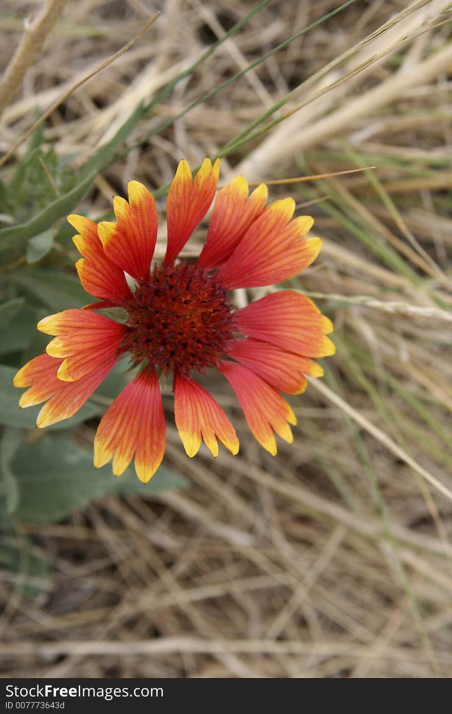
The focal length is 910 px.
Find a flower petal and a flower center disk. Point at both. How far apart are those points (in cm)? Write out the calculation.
Flower petal: pixel (133, 429), depth ≈ 17.5 cm
Flower center disk: pixel (180, 320), depth ≈ 18.6 cm
Gap in the image plane ≈ 2.3 cm
Depth gap = 18.6 - 17.5 = 1.1 cm
Total distance = sqrt(gap in the image plane^2 + depth gap^2) = sqrt(2.3^2 + 1.1^2) = 2.5 cm
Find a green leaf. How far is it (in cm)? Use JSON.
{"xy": [71, 480], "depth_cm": 24.3}
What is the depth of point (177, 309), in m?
0.187
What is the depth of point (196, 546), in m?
0.313
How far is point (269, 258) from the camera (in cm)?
18.8
